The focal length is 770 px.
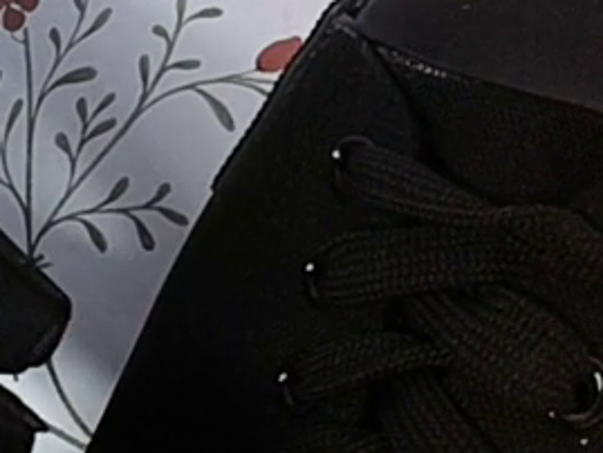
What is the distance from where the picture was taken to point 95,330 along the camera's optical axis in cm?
15.7

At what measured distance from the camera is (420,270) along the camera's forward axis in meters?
0.098

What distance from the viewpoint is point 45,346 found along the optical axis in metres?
0.123

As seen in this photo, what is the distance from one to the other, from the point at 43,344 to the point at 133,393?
0.018 metres

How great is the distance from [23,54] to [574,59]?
140mm

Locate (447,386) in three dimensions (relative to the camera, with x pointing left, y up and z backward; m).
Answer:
(-0.018, -0.019, -0.091)

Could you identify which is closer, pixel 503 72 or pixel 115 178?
pixel 503 72

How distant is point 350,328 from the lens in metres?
0.104

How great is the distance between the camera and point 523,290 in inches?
3.56

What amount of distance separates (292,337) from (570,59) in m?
0.055

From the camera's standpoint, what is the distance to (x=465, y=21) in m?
0.109

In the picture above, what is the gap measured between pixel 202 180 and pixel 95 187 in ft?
0.087

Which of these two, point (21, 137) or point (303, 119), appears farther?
point (21, 137)

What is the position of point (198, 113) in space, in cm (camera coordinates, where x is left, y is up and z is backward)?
(2.2, 2.5, -16.5)

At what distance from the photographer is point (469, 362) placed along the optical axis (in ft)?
0.293

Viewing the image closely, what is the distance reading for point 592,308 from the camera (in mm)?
88

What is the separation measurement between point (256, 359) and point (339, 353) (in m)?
0.015

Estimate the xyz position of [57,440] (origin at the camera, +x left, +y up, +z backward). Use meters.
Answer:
(0.051, -0.046, -0.152)

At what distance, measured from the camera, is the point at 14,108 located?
0.591 feet

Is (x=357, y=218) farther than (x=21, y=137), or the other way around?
(x=21, y=137)

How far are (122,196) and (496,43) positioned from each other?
9.2 centimetres
